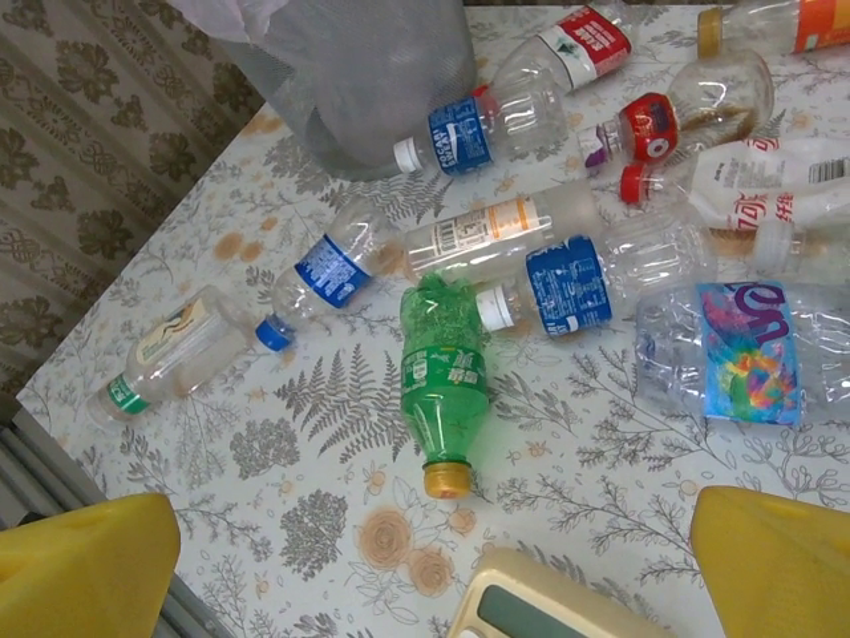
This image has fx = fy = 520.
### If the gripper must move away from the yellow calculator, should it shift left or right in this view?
Left.

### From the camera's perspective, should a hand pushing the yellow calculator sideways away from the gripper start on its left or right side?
Left.

